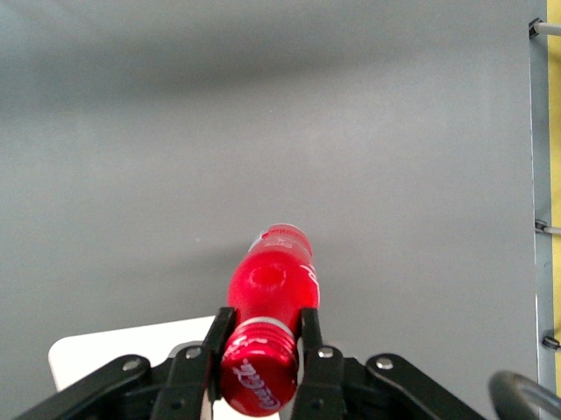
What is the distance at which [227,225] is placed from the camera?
22.00 inches

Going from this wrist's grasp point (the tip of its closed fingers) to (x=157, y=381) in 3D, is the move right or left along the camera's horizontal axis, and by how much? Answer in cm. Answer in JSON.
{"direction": "left", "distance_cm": 2.7}

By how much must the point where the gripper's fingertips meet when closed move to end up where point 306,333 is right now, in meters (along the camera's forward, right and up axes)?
(-0.031, 0.018, 0.008)

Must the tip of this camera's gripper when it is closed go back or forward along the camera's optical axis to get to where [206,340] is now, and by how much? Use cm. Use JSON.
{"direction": "back", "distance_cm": 3.3}

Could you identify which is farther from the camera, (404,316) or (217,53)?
(404,316)

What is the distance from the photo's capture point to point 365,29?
50.8 cm

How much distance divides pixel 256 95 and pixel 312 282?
422 mm

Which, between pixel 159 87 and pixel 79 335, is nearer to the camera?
pixel 159 87

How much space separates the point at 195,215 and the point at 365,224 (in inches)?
11.10

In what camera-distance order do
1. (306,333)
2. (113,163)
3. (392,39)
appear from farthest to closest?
(113,163) → (392,39) → (306,333)

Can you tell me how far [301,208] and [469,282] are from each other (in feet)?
1.030

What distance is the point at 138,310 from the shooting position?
58.3cm

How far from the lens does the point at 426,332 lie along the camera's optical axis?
587mm

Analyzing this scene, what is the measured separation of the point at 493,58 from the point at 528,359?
51.8 centimetres

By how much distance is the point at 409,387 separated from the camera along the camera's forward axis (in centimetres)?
9.0

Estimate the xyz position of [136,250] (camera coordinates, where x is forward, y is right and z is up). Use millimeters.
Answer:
(566, -249, -68)

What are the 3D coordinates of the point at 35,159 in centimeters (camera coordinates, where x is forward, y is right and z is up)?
(54.3, -40.4, 8.3)

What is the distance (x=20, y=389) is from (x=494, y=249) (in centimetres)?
87.2

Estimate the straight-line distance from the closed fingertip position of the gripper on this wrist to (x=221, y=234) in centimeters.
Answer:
41.7

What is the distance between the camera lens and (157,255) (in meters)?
0.567

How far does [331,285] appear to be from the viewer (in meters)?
0.574

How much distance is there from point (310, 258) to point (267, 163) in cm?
35.7

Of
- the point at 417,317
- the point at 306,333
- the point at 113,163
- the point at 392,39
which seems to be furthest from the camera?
the point at 417,317

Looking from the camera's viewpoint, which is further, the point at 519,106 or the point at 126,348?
the point at 126,348

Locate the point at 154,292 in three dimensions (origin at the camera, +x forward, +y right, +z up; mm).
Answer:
(577, -223, -141)

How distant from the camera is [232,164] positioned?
543 millimetres

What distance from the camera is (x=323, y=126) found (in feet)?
1.746
